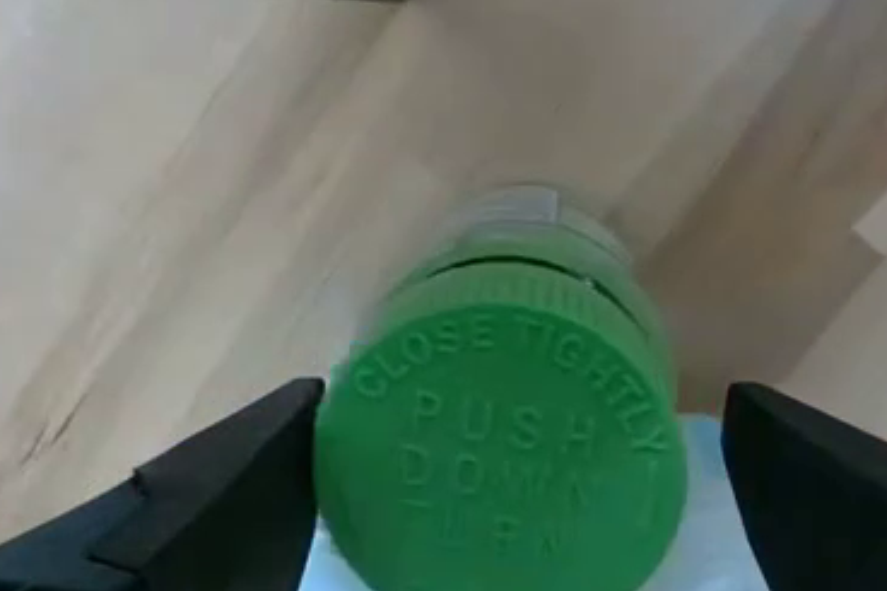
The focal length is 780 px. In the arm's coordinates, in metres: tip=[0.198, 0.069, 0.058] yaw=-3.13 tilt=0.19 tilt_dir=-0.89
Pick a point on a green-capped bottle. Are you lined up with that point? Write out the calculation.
Green-capped bottle: pixel (502, 476)
Going straight down, the gripper lands at: (542, 420)
Error right in the image ≈ -0.004 m
Error up in the image ≈ 0.000 m
Image right, in the arm's axes = (cos(yaw), sin(yaw)) = (cos(-3.13), sin(-3.13)) = (-1.000, -0.012)
Image up, in the arm's axes = (-sin(yaw), cos(yaw)) = (0.012, -1.000)
Move = error right × image right + error up × image up = -0.004 × (-1.000, -0.012) + 0.000 × (0.012, -1.000) = (0.004, 0.000) m
Goal = tip + move = (0.198, 0.069) + (0.004, 0.000) = (0.202, 0.069) m
Length of the move = √(0.004² + 0.000²) = 0.004 m
Lined up (within 0.02 m)? 0.004 < 0.02, so yes
